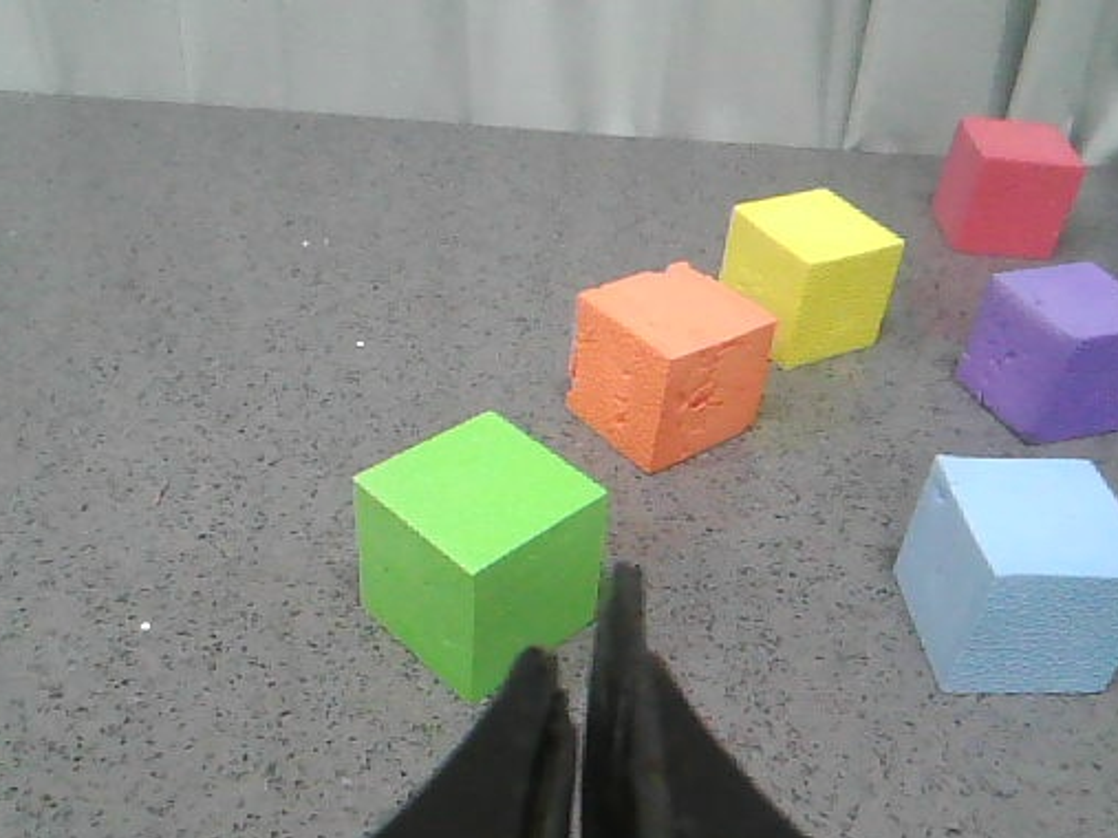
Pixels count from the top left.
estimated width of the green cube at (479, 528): 87 millimetres
